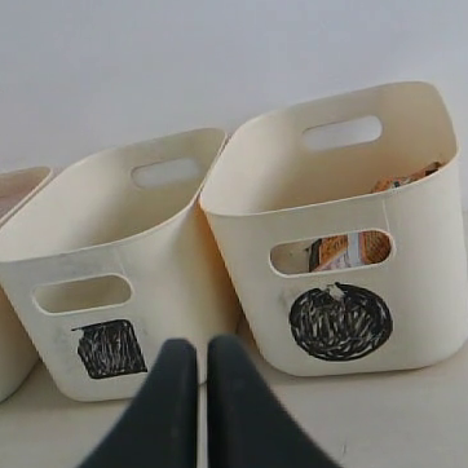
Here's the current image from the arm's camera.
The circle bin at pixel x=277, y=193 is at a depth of 63.2 centimeters.
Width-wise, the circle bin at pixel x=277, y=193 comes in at 15.6 centimeters.
